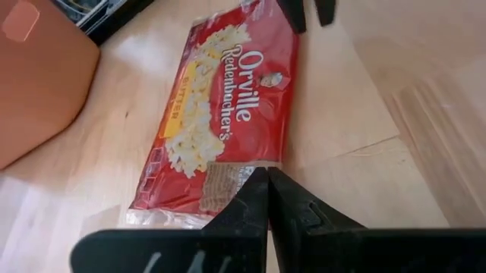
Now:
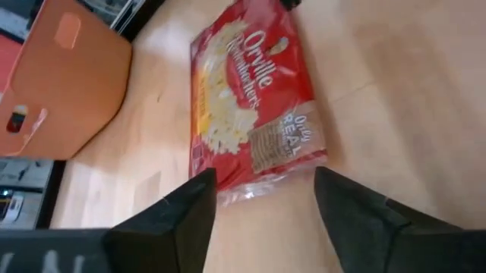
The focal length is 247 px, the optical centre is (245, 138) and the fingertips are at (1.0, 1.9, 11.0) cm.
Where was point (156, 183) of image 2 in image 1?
[114, 219]
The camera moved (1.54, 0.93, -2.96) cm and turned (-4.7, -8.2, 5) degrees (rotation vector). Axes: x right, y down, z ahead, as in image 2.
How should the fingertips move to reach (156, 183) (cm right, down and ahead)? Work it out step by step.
Match in image 1: (114, 219)
Lens distortion: small
Without the rotation = (114, 219) rotated by (4.7, 8.2, -5) degrees = (165, 202)
Parallax in y = 202 - 183 = 19 px
Pixels from centre = 202 - 138 = 64 px
Depth = (focal length * move down - pixels from centre * move ahead) / parallax = (247 * 0.93 - 64 * (-2.96)) / 19 = (229.71 - (-189.44)) / 19 = 419.15 / 19 = 22.1 cm
Right of the camera = (x - centre x) * depth / focal length = (156 - 245) * 22.1 / 247 = -8.0 cm
Down from the camera = (y - centre y) * depth / focal length = (183 - 138) * 22.1 / 247 = 4.0 cm
Offset = (right, down, depth) - fingertips = (-8.0, 4.0, 22.1) - (1.0, 1.9, 11.0) = (-9.0, 2.1, 11.1) cm
Is that point where the fingertips would close? no
